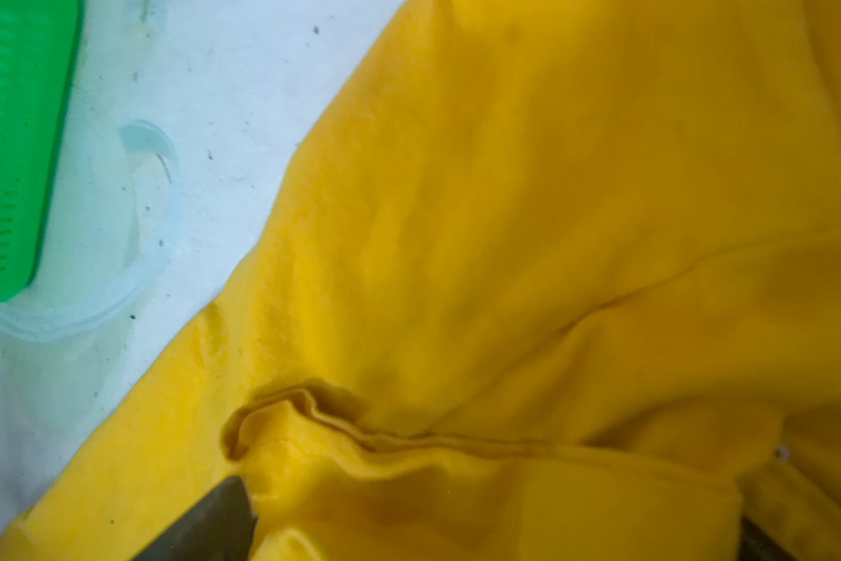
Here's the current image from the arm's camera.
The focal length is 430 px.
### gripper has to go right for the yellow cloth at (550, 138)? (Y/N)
Y

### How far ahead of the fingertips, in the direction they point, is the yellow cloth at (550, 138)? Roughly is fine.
4 centimeters

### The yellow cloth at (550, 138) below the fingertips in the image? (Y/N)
N

